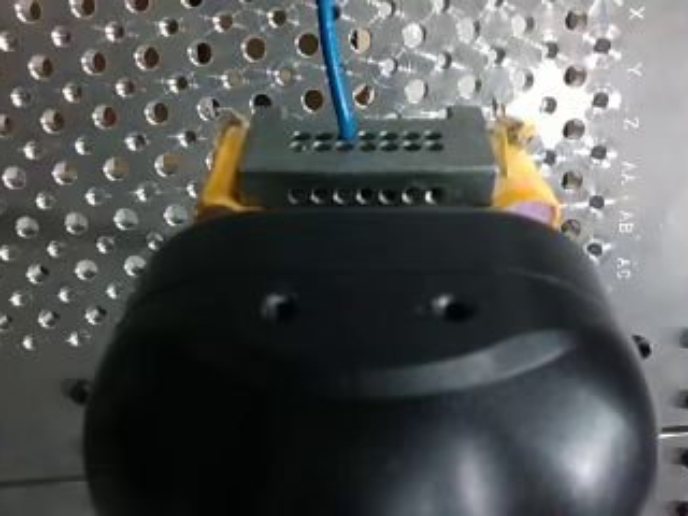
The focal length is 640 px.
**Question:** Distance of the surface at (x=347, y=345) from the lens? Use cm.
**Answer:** 7.2 centimetres

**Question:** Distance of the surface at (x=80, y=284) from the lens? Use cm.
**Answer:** 27.4 centimetres

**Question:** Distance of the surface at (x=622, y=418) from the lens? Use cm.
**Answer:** 7.5 centimetres

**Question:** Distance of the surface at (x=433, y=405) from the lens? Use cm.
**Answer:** 6.7 centimetres

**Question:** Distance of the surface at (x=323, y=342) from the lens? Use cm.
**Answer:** 7.2 centimetres

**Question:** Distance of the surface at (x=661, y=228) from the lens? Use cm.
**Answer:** 26.9 centimetres

